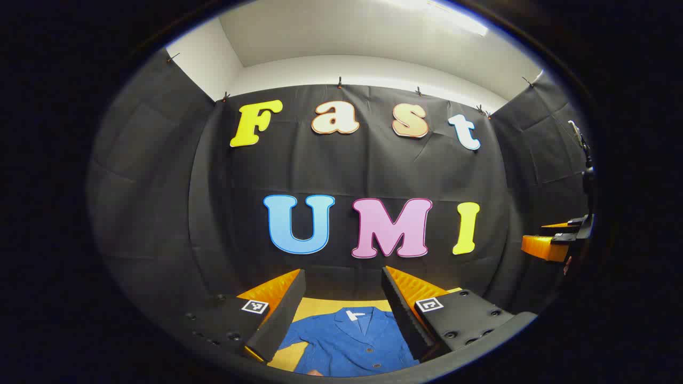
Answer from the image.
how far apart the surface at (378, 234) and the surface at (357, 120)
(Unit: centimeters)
64.9 centimeters

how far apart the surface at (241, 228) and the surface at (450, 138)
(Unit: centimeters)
122.3 centimeters

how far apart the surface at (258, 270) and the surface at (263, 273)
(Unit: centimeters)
3.3 centimeters

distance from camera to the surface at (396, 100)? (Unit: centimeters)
80.2 centimeters

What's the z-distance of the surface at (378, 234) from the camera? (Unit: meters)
0.729 meters

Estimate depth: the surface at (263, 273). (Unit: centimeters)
75.6 centimeters

